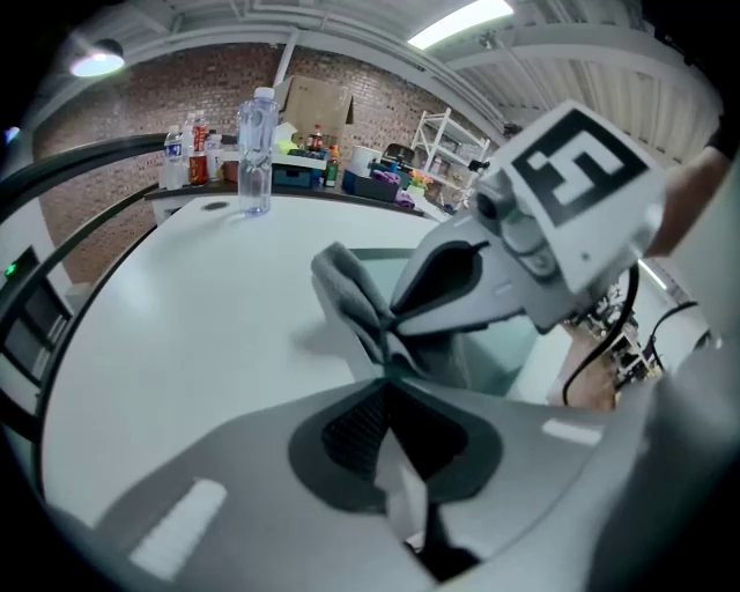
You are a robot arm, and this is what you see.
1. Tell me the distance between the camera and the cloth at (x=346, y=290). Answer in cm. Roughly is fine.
14
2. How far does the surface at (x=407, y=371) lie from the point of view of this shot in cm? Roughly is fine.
13
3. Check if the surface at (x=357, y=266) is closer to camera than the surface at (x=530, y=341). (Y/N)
Y
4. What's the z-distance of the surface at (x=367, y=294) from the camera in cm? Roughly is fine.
15
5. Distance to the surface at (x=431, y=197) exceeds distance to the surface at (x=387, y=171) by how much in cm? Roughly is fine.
211
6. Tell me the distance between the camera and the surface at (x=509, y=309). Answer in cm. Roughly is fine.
9
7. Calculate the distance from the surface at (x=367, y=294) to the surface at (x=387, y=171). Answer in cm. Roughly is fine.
89
